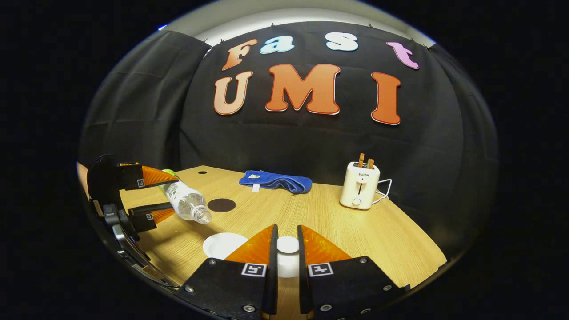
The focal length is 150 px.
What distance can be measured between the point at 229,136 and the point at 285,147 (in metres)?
0.341

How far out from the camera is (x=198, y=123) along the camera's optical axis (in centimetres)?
78.9

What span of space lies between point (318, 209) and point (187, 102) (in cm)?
116.5

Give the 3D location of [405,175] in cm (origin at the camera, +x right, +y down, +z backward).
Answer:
(54.6, 6.3, -47.5)

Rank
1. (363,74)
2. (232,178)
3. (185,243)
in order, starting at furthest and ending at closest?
(232,178) → (363,74) → (185,243)

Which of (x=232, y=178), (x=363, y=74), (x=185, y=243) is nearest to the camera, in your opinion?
(x=185, y=243)

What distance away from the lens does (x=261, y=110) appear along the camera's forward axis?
653 mm

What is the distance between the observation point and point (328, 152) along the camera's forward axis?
1.988ft

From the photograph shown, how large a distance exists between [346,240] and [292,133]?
0.530 meters

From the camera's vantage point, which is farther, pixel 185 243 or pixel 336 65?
pixel 336 65

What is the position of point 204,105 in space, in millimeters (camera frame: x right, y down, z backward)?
(-544, -436, -742)

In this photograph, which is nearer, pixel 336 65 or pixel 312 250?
pixel 312 250

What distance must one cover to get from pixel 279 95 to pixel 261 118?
163mm

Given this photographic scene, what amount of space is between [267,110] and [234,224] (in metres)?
0.575

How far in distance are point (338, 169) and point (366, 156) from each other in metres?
0.145

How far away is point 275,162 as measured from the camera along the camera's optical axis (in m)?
0.704

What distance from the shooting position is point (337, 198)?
1.710 feet

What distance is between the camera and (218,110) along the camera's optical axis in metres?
0.716

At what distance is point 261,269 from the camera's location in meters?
0.063

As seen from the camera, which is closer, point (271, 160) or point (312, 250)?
point (312, 250)

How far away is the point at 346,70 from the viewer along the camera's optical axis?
0.459 metres

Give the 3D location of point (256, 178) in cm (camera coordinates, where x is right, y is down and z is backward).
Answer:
(-14.7, 8.3, -66.6)

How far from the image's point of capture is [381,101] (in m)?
0.441
